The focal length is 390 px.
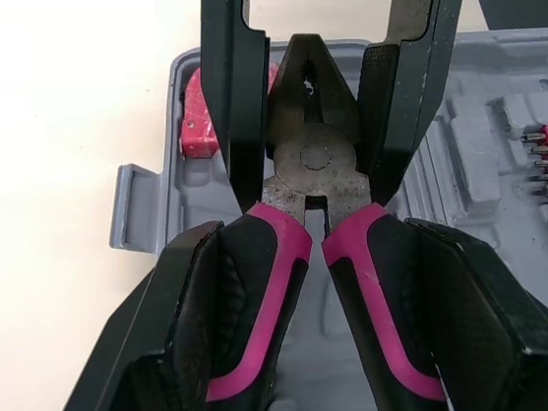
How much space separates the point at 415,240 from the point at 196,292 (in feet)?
0.15

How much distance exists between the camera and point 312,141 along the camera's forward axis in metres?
0.10

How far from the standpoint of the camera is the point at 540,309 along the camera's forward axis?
0.06 m

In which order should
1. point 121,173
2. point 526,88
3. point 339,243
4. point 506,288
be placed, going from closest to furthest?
point 506,288 → point 339,243 → point 121,173 → point 526,88

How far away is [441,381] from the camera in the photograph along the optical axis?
0.07 metres

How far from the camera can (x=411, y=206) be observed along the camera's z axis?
18.3cm

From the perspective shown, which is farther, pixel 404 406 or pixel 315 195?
pixel 315 195

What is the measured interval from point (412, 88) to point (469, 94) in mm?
158

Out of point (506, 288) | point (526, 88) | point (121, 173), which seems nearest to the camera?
point (506, 288)

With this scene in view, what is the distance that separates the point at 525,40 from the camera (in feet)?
0.71

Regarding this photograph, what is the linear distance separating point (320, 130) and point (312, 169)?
0.040 feet

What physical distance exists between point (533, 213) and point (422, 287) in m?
0.15

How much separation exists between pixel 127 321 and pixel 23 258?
171 mm

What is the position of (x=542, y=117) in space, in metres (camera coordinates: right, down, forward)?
(0.142, -0.046, 0.198)

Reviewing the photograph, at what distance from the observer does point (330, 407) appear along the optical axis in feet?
0.52

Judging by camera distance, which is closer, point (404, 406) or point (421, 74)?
point (404, 406)

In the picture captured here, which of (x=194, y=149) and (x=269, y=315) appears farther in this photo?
(x=194, y=149)

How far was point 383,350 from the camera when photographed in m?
0.07

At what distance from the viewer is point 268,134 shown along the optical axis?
0.10 meters

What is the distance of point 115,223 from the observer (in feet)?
0.55

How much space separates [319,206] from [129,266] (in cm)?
13.2

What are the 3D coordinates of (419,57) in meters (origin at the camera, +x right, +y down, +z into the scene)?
(0.032, -0.033, 0.084)

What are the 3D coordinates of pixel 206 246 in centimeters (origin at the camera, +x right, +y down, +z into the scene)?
(-1.4, 0.9, 8.3)
